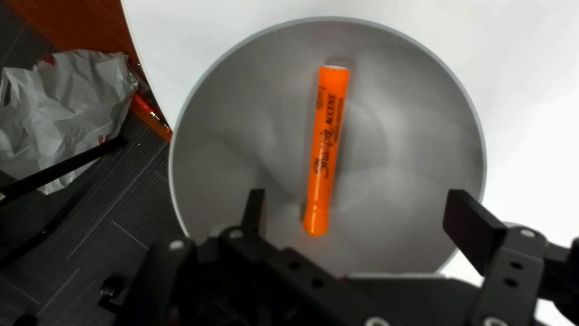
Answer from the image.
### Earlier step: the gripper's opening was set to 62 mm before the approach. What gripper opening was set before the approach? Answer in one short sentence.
The gripper's opening was set to 62 mm.

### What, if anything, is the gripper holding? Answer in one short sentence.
The gripper's jaws are open and it is holding nothing.

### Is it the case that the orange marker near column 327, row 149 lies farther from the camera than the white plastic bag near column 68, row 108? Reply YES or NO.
NO

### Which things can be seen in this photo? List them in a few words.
Grey bowl, orange marker, white plastic bag, black gripper, white tabletop

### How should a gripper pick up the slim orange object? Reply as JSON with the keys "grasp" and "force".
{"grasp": "close the jaws across its narrow width, near the middle", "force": "light to moderate"}

